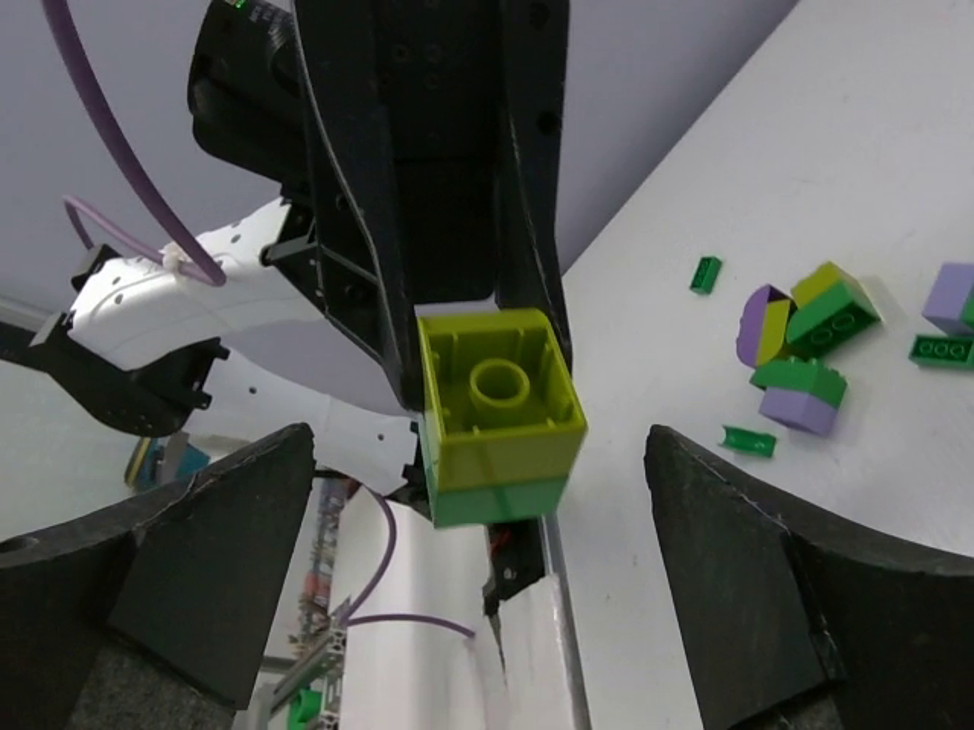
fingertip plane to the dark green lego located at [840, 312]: 183 mm.
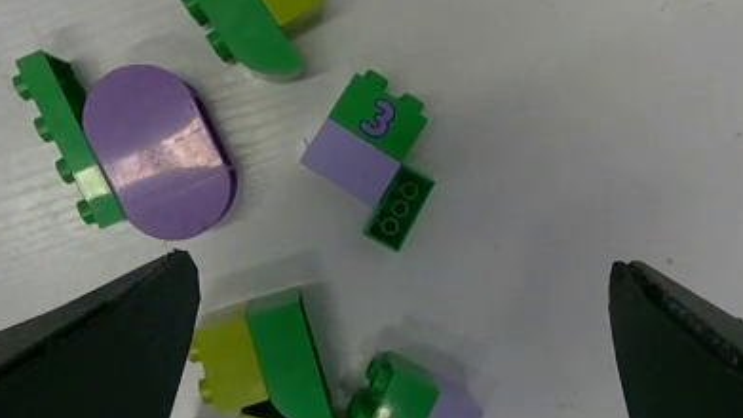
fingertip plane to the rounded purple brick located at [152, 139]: 92 mm.
